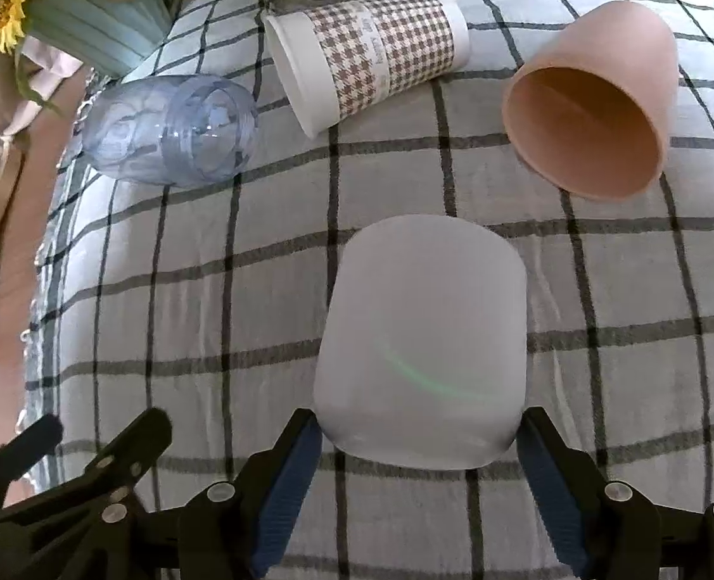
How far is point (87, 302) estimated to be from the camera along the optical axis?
0.797 feet

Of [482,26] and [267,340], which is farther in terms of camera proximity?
[482,26]

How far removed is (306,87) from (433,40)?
0.227ft

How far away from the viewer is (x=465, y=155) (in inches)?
7.36

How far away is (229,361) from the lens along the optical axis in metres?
0.194

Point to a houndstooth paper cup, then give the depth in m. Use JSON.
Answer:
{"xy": [369, 56], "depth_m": 0.159}

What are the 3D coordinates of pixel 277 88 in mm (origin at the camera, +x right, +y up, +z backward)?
(-58, 138, -240)

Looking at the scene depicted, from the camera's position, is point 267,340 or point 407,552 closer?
point 407,552

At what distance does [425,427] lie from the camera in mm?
91

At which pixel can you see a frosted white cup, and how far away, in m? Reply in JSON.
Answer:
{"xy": [422, 342], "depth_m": 0.093}

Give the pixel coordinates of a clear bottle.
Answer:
(171, 130)

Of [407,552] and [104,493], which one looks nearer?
[104,493]

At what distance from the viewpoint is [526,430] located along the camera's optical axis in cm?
9.3

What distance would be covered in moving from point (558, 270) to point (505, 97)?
0.081m

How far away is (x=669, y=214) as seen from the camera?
14.8 centimetres

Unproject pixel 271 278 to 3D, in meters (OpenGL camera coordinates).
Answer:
(-0.044, 0.006, -0.199)

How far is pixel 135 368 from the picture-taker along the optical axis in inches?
8.39

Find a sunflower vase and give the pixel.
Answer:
(89, 15)

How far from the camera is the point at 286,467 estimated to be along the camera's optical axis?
84 millimetres

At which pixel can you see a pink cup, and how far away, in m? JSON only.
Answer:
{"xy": [592, 100], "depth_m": 0.162}

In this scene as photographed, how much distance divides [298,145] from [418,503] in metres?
0.199

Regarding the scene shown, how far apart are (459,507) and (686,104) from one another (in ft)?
0.881
